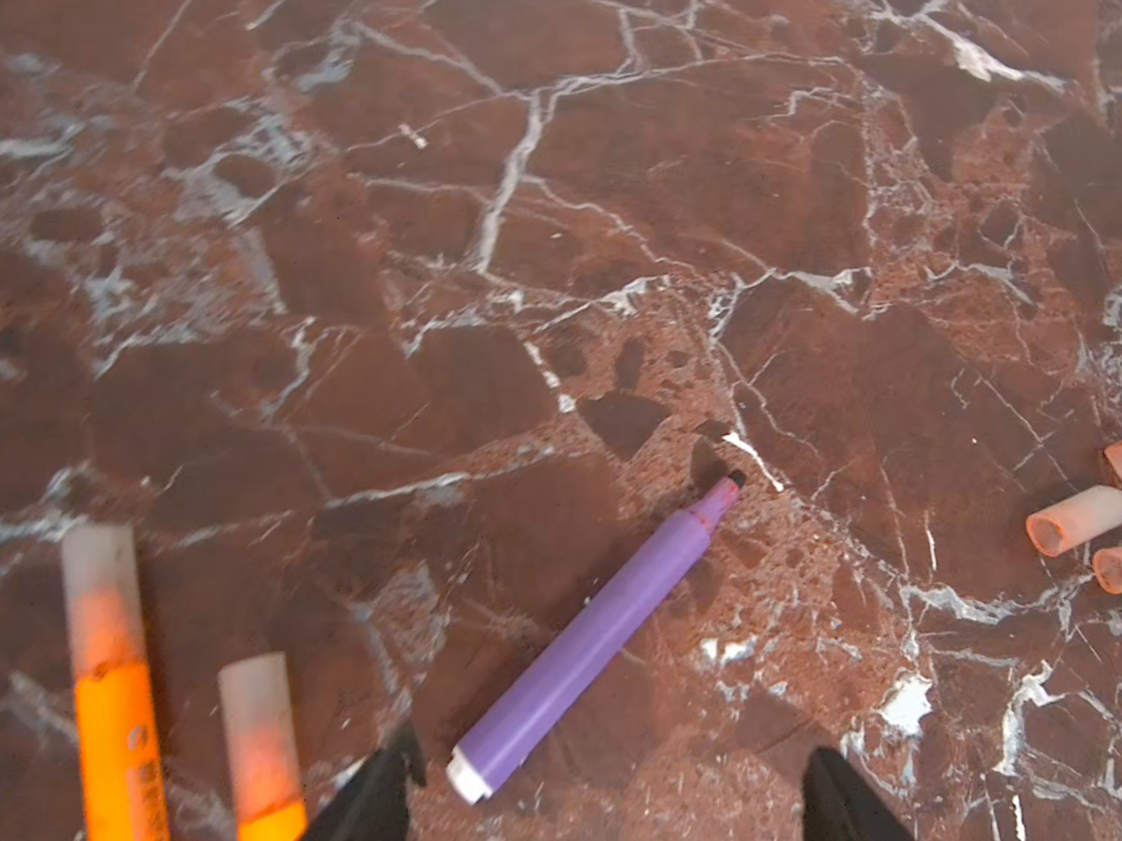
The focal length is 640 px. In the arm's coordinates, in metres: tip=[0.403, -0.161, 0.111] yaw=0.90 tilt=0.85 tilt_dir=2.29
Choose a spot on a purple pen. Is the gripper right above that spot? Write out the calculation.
Purple pen: pixel (587, 643)
Spot straight below the gripper: (535, 743)
Gap right in the image ≈ 0.014 m
Gap up in the image ≈ 0.024 m
Image right, in the arm's axes = (cos(yaw), sin(yaw)) = (cos(0.90), sin(0.90)) = (0.622, 0.783)
Image up, in the arm's axes = (-sin(yaw), cos(yaw)) = (-0.783, 0.622)
Move = gap right × image right + gap up × image up = 0.014 × (0.622, 0.783) + 0.024 × (-0.783, 0.622) = (-0.010, 0.026) m
Target = tip + move = (0.403, -0.161) + (-0.010, 0.026) = (0.393, -0.135) m
Distance to move = √((-0.010)² + 0.026²) = 0.028 m
Lined up (within 0.02 m)? 0.028 ≥ 0.02, so no
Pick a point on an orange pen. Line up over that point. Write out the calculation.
Orange pen: pixel (118, 743)
Spot straight below the gripper: (535, 743)
Gap right in the image ≈ -0.103 m
Gap up in the image ≈ 0.003 m
Image right, in the arm's axes = (cos(yaw), sin(yaw)) = (cos(0.90), sin(0.90)) = (0.622, 0.783)
Image up, in the arm's axes = (-sin(yaw), cos(yaw)) = (-0.783, 0.622)
Move = gap right × image right + gap up × image up = -0.103 × (0.622, 0.783) + 0.003 × (-0.783, 0.622) = (-0.066, -0.079) m
Target = tip + move = (0.403, -0.161) + (-0.066, -0.079) = (0.337, -0.240) m
Distance to move = √((-0.066)² + (-0.079)²) = 0.103 m
Lined up before the move (within 0.02 m)? 0.103 ≥ 0.02, so no
